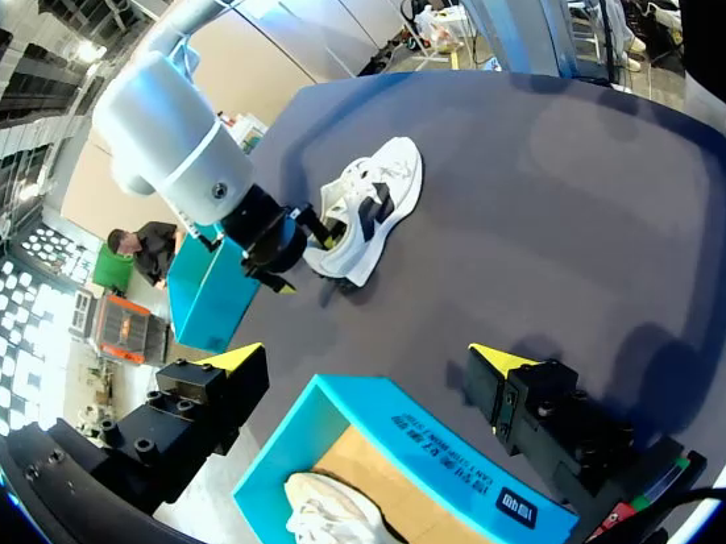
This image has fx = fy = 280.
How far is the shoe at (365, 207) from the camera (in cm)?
47.1
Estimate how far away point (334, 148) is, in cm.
71.3
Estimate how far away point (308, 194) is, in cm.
68.5
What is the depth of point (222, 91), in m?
1.790
